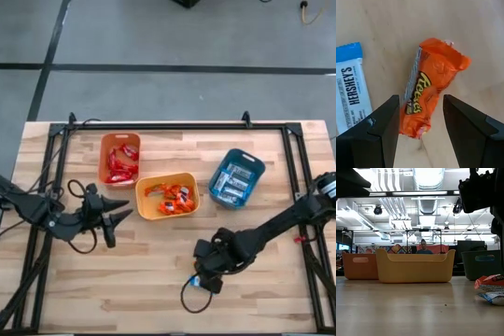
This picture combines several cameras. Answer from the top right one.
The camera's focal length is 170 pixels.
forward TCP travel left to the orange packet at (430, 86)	0.5 in
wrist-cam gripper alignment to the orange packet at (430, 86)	Right 0.2 in, then up 0.3 in
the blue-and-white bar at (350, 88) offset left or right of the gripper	Left 2.3 in
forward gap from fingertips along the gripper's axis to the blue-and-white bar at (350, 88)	1.0 in
